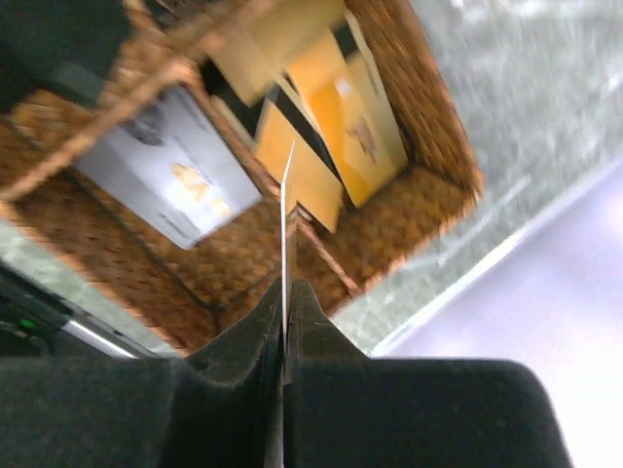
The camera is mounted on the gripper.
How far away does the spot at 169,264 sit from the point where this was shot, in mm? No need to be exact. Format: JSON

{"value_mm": 285}

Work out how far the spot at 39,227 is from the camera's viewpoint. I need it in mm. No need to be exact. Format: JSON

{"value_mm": 181}

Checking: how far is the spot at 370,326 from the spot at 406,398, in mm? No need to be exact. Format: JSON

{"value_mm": 346}

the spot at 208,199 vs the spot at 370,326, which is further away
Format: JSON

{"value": "spot at 370,326"}

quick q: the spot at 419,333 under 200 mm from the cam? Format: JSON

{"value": false}

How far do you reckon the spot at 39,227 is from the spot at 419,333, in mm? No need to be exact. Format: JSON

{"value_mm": 319}

